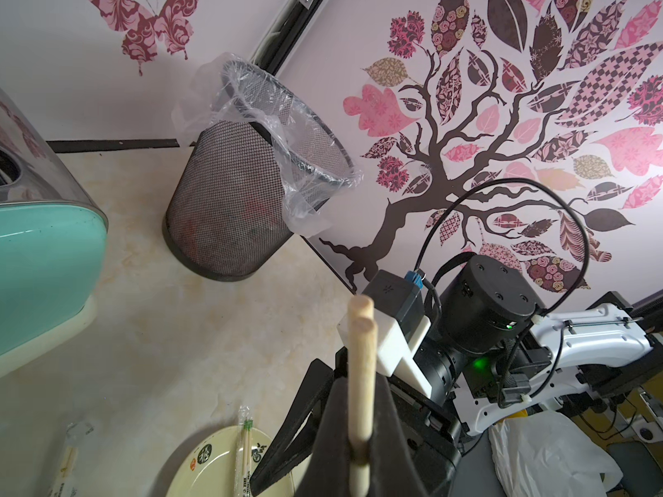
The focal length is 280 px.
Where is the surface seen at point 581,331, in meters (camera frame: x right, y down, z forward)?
(0.293, 0.091, 0.305)

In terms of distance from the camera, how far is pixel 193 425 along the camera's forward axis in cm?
35.8

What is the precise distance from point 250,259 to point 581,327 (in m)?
0.472

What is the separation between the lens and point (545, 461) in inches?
25.91

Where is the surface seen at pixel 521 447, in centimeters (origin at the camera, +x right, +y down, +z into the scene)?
(49.6, 48.4, 69.8)

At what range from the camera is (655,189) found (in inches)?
21.00

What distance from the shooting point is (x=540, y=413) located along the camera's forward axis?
28.78 inches

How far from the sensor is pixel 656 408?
516mm

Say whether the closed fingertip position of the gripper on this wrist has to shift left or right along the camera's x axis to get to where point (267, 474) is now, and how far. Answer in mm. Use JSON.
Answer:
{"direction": "left", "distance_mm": 47}

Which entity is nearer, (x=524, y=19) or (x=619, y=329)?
(x=619, y=329)

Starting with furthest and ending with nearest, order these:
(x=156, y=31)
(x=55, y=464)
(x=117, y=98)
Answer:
(x=117, y=98) > (x=156, y=31) > (x=55, y=464)

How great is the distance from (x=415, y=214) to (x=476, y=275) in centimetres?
53.6

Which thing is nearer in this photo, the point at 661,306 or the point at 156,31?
the point at 156,31

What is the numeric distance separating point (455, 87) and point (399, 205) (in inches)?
11.25

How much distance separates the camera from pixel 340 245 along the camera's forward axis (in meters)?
0.831

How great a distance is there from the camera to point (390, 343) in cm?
14.7

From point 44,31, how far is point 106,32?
7.4cm

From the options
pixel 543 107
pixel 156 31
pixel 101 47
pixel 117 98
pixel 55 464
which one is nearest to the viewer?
pixel 55 464

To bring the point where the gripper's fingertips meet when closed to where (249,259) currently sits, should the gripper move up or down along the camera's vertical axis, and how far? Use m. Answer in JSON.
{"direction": "up", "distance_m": 0.030}

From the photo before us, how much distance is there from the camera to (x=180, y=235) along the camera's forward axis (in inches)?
18.25

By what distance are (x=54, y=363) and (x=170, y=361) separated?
0.347ft

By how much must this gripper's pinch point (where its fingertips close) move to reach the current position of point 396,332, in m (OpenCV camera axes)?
(0.027, -0.005, 0.052)

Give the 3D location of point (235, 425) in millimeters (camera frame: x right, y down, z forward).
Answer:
(-124, 218, 387)

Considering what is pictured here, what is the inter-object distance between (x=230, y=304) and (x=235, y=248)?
97 mm

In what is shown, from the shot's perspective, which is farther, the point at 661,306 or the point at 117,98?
the point at 661,306

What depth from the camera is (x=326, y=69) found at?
68.5 centimetres

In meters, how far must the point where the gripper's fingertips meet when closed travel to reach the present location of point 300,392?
0.126
